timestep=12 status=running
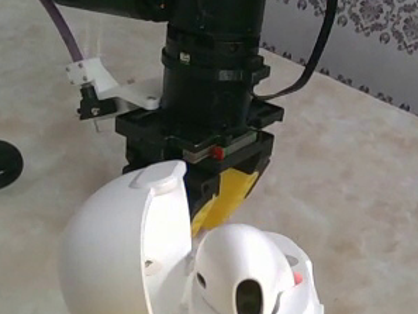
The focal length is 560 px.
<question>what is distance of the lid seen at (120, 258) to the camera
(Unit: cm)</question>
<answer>7.0</answer>
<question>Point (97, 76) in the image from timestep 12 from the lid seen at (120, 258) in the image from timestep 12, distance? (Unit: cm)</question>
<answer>32.5</answer>
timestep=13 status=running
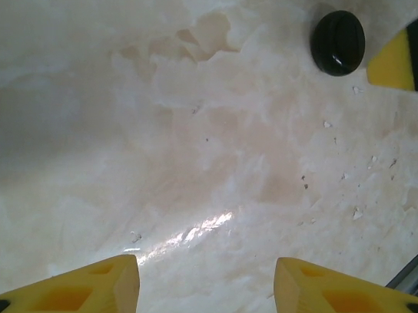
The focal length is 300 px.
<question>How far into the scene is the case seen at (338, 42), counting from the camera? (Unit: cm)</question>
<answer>23.0</answer>
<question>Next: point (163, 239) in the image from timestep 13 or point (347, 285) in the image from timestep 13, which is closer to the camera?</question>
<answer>point (347, 285) in the image from timestep 13</answer>
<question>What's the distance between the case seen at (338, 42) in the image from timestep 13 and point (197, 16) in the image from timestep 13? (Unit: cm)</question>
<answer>11.5</answer>
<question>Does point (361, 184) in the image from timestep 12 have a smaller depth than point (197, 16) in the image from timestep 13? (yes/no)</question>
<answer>No.</answer>
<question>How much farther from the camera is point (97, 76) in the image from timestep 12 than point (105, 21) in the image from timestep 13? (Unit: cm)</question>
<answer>22.8</answer>
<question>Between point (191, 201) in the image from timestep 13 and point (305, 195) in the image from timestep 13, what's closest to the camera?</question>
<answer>point (191, 201) in the image from timestep 13</answer>
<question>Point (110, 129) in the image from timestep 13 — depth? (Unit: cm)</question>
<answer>15.8</answer>
